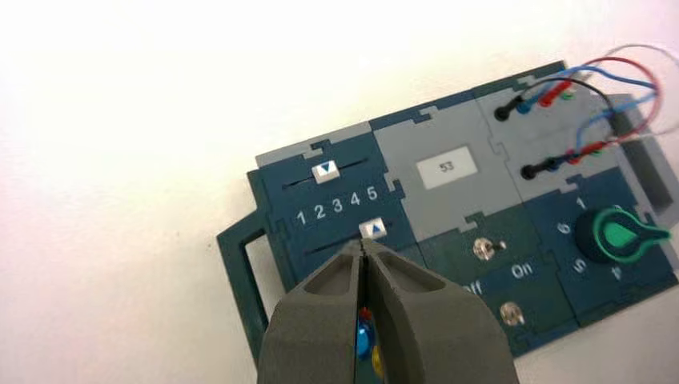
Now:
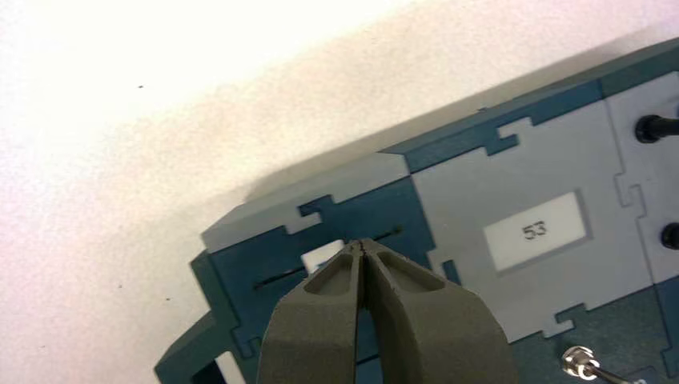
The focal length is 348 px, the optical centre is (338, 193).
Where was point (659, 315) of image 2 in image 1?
[529, 221]
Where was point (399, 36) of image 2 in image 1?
[371, 87]
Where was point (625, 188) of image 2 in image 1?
[495, 145]
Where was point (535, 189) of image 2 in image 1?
[443, 142]
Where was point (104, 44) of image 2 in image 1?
[194, 85]
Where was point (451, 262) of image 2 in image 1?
[398, 181]
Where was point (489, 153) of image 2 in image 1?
[415, 122]
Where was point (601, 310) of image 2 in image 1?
[493, 216]
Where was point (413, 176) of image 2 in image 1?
[374, 132]
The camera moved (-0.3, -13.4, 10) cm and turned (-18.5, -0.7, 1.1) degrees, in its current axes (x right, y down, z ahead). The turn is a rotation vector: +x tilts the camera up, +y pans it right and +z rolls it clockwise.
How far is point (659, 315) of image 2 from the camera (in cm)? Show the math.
In image 1: (529, 221)
Lens distortion: small
With the camera's turn undone = (529, 221) rotated by (18.5, 0.7, -1.1) degrees = (540, 103)
Disparity in y = 103 - 315 = -212 px
Pixels from centre = 103 - 193 = -90 px
Depth = (focal length * move down - pixels from centre * move ahead) / disparity = (348 * (-13.4) - (-90) * 10) / (-212) = (-4663.2 - (-900)) / (-212) = -3763.2 / (-212) = 17.8 cm
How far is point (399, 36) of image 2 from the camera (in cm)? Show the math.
In image 1: (371, 87)
Lens distortion: small
With the camera's turn undone = (371, 87) rotated by (18.5, 0.7, -1.1) degrees = (378, -56)
Disparity in y = -56 - 36 = -92 px
Pixels from centre = -56 - 193 = -249 px
Depth = (focal length * move down - pixels from centre * move ahead) / disparity = (348 * (-13.4) - (-249) * 10) / (-92) = (-4663.2 - (-2490)) / (-92) = -2173.2 / (-92) = 23.6 cm
